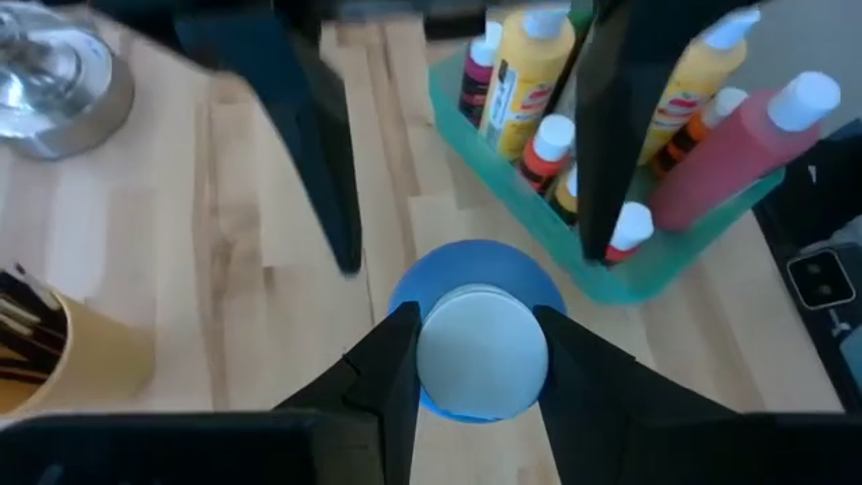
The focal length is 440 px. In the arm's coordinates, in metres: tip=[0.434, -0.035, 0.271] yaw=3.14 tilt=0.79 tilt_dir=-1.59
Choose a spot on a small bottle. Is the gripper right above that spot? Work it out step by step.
Small bottle: at (546, 150)
Where the gripper would land: (475, 322)
Error right in the picture ≈ 0.073 m
Error up in the picture ≈ 0.168 m
Picture right, in the arm's axes = (cos(yaw), sin(yaw)) = (cos(3.14), sin(3.14)) = (-1.000, 0.002)
Picture up, in the arm's axes = (-sin(yaw), cos(yaw)) = (-0.002, -1.000)
Move = error right · picture right + error up · picture up = 0.073 · (-1.000, 0.002) + 0.168 · (-0.002, -1.000) = (-0.073, -0.168) m
Goal = tip + move = (0.434, -0.035) + (-0.073, -0.168) = (0.361, -0.203) m
Distance to move = √((-0.073)² + (-0.168)²) = 0.183 m
Lined up (within 0.02 m)? 0.183 ≥ 0.02, so no
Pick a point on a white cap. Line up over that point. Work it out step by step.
White cap: at (806, 100)
Where the gripper would land: (475, 322)
Error right in the picture ≈ 0.205 m
Error up in the picture ≈ 0.153 m
Picture right, in the arm's axes = (cos(yaw), sin(yaw)) = (cos(3.14), sin(3.14)) = (-1.000, 0.002)
Picture up, in the arm's axes = (-sin(yaw), cos(yaw)) = (-0.002, -1.000)
Move = error right · picture right + error up · picture up = 0.205 · (-1.000, 0.002) + 0.153 · (-0.002, -1.000) = (-0.205, -0.153) m
Goal = tip + move = (0.434, -0.035) + (-0.205, -0.153) = (0.229, -0.188) m
Distance to move = √((-0.205)² + (-0.153)²) = 0.256 m
Already lined up (within 0.02 m)? 0.256 ≥ 0.02, so no
